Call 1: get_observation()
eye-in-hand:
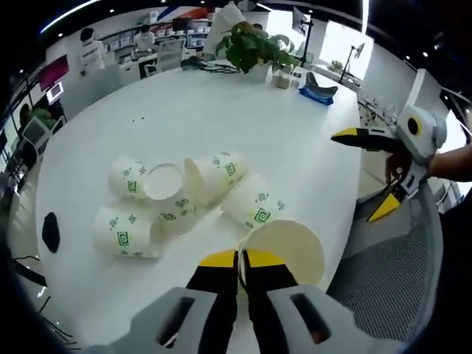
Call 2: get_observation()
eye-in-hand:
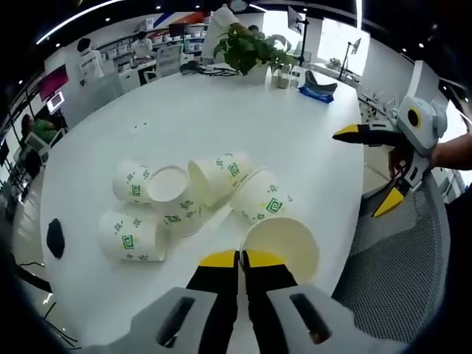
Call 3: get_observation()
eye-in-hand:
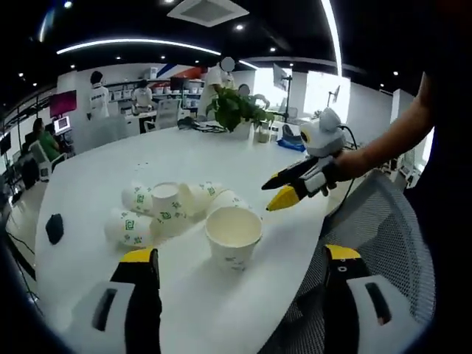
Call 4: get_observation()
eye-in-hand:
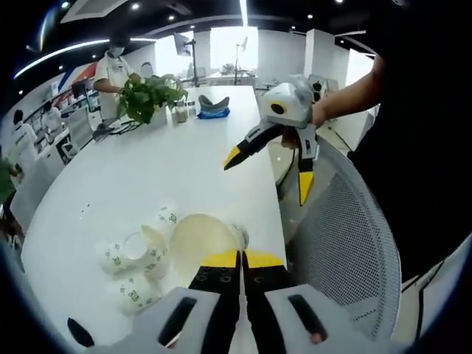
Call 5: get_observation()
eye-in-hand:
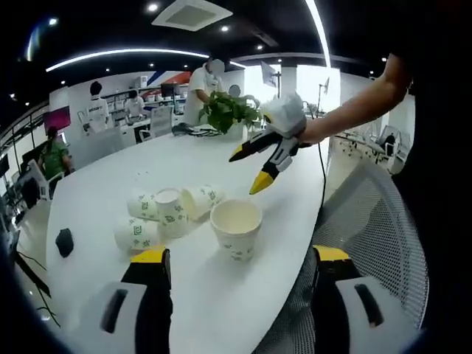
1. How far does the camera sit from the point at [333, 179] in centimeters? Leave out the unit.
213.7
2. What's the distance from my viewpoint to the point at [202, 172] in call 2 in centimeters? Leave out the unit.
19.7
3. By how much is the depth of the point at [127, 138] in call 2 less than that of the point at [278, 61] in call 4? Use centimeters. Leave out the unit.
378.3
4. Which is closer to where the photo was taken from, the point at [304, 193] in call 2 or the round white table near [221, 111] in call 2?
point at [304, 193] in call 2
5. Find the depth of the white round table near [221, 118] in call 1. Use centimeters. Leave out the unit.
41.4
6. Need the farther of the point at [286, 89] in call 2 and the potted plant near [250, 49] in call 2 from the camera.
point at [286, 89] in call 2
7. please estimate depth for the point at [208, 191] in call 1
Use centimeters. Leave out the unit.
20.2
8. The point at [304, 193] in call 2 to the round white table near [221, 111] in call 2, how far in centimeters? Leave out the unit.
34.8
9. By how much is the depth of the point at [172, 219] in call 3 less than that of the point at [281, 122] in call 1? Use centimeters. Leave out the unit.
18.4
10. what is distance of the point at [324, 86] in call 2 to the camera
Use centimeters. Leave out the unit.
55.7
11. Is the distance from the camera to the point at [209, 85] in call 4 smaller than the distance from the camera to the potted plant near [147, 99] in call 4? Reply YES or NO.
NO
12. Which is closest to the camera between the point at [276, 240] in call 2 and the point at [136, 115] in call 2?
point at [276, 240] in call 2
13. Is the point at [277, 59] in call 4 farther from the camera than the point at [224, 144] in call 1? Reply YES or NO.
YES
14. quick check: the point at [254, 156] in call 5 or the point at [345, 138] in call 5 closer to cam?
point at [254, 156] in call 5
